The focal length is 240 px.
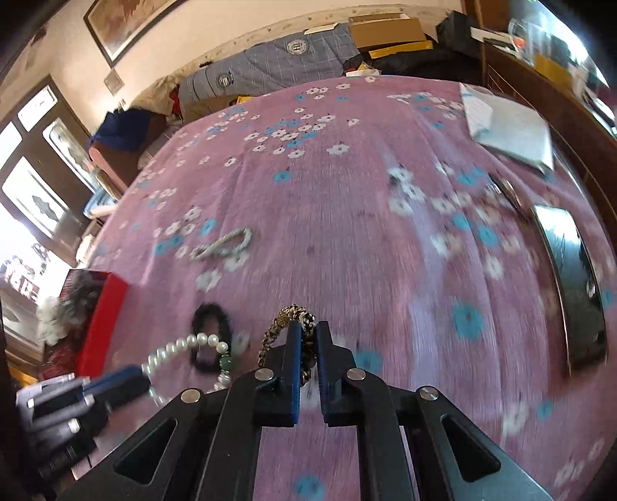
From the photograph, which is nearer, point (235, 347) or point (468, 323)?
point (468, 323)

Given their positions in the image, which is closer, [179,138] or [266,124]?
[266,124]

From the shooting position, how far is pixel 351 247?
190 millimetres

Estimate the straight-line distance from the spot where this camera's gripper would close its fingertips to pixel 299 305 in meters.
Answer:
0.050

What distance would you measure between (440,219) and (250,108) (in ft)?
1.563

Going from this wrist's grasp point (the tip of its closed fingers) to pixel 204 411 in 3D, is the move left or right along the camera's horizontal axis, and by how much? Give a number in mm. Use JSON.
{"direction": "left", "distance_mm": 34}

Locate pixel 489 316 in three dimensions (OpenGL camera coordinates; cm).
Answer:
(13.2, -3.6, -12.8)

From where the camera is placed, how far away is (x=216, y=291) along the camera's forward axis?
8.18 inches

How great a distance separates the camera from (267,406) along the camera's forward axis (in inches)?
2.72

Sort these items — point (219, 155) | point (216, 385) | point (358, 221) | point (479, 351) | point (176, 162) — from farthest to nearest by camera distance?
point (176, 162) > point (219, 155) > point (358, 221) > point (216, 385) > point (479, 351)

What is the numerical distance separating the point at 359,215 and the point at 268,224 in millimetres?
88

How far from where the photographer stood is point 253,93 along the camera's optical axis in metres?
1.210

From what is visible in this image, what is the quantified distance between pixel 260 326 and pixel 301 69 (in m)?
1.478

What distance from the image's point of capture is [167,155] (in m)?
0.460

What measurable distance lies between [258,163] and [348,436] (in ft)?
1.043

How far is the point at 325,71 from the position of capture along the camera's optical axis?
1.012m

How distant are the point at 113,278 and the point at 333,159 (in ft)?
1.034

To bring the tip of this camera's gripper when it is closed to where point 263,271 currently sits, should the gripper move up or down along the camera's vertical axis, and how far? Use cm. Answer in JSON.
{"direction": "up", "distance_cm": 3.1}

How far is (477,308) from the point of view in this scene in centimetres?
13.4

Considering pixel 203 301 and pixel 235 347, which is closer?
pixel 235 347

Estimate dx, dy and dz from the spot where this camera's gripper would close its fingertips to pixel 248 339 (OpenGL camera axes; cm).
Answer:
(-4.5, -2.1, -4.6)

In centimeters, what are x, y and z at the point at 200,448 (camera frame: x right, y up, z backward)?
(-3.2, -5.6, -5.1)

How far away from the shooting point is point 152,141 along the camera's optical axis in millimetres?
1396

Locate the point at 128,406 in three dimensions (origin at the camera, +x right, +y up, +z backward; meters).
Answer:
(-0.190, -0.151, -0.168)

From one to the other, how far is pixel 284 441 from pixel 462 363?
0.130 m

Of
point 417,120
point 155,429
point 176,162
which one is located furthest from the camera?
point 176,162

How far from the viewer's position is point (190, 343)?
184 millimetres
